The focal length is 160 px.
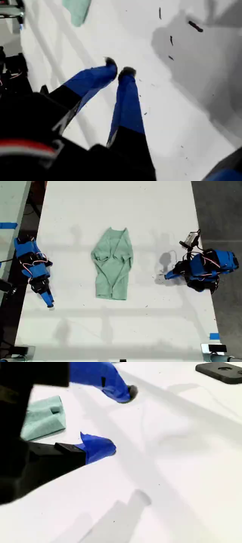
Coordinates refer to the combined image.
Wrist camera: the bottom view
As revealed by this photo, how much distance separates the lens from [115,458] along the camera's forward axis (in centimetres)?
18.6

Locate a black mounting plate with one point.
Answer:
(220, 370)
